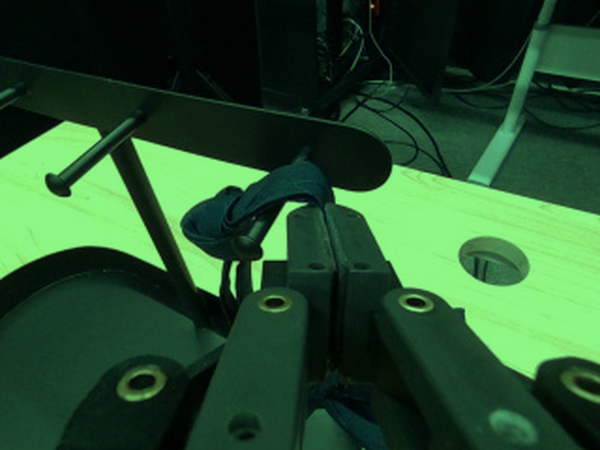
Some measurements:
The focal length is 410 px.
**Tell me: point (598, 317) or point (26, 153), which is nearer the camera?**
point (598, 317)

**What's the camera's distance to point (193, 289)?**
26.3 centimeters

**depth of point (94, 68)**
119.6 centimeters

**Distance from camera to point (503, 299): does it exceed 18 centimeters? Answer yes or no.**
yes

